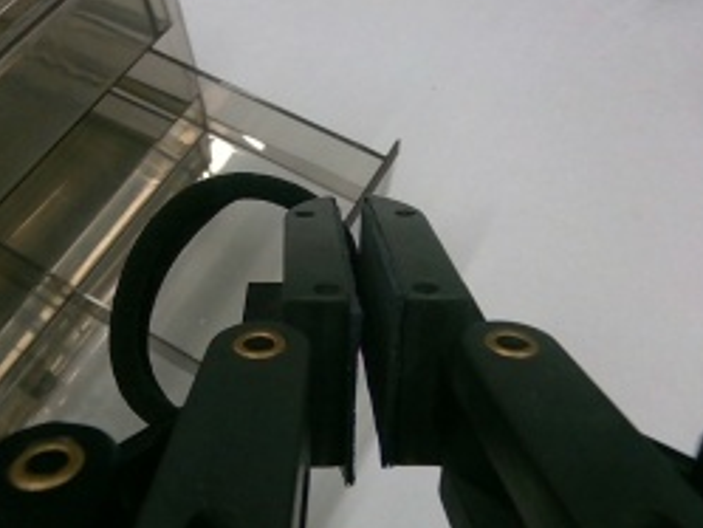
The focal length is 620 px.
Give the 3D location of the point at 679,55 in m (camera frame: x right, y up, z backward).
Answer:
(0.139, 0.089, -0.273)

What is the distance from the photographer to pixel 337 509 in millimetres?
181

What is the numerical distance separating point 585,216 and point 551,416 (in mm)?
183

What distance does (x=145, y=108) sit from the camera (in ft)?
0.609

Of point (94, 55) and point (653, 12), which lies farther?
point (653, 12)

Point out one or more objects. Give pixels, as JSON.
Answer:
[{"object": "drawer", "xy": [376, 176]}]

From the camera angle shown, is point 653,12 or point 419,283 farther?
point 653,12

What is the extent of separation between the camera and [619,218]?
0.232 meters

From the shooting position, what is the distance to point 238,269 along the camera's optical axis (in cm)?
22.1

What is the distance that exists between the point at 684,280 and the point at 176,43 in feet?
0.612

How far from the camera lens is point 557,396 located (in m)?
0.067

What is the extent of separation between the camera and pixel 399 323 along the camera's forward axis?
0.270 feet

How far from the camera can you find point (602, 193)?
9.35 inches

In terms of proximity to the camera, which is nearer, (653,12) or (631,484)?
(631,484)

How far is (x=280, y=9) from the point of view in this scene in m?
0.292

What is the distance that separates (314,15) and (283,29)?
0.056 ft

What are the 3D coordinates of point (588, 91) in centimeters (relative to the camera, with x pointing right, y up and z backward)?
(9.8, 7.2, -26.4)
